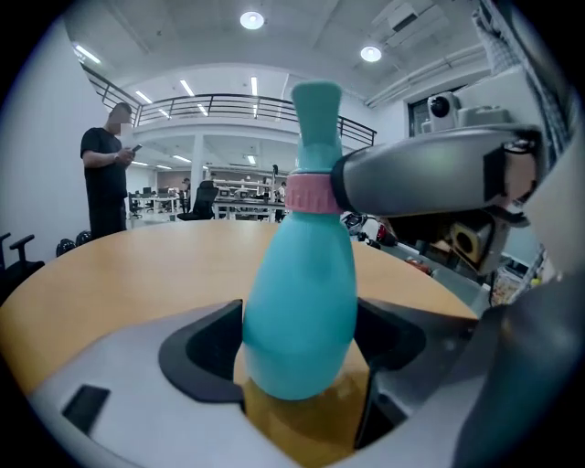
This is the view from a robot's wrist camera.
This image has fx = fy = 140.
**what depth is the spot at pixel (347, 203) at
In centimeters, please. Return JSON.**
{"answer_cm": 5.5}

